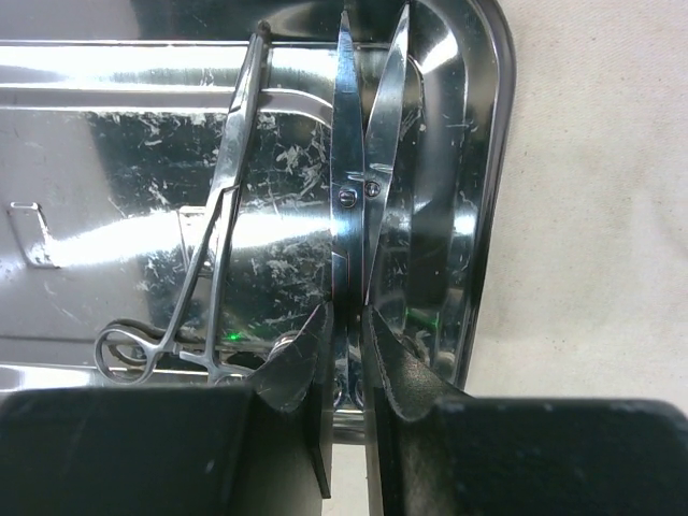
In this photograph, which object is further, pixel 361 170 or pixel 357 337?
pixel 357 337

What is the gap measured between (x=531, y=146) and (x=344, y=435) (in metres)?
0.128

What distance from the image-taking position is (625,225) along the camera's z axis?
131 mm

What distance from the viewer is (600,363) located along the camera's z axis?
0.155 meters

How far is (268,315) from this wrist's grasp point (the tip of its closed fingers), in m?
0.030

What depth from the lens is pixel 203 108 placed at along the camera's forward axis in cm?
12.3

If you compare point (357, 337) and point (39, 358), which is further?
point (39, 358)

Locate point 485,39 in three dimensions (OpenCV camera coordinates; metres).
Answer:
(0.034, -0.058, 0.109)

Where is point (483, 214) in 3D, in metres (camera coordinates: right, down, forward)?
(0.040, -0.015, 0.129)

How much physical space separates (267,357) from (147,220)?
6.6 centimetres

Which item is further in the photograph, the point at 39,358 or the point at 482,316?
the point at 39,358

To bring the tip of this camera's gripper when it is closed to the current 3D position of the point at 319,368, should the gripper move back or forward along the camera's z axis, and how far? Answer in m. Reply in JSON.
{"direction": "back", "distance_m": 0.058}

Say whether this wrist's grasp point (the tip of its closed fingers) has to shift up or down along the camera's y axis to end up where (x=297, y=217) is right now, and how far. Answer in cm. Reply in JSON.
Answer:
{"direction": "up", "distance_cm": 3.3}

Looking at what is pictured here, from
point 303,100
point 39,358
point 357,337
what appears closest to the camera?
point 303,100

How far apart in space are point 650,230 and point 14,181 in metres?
0.205

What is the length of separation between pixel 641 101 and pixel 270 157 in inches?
4.17

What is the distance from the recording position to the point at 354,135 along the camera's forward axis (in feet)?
0.387

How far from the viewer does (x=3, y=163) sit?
0.134m

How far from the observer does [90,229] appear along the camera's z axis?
0.143 meters

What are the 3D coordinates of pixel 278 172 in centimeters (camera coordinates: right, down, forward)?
(-2.3, -2.8, 13.0)

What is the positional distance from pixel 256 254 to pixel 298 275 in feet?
0.052

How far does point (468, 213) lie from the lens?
131 millimetres

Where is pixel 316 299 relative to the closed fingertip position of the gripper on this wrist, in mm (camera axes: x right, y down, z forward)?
(-11, -6, 1)

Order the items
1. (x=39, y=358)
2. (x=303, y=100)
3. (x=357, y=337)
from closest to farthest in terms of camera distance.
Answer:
(x=303, y=100) < (x=357, y=337) < (x=39, y=358)

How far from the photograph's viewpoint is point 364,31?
11.1 centimetres

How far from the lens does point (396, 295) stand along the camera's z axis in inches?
5.79

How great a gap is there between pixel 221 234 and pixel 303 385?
75 millimetres
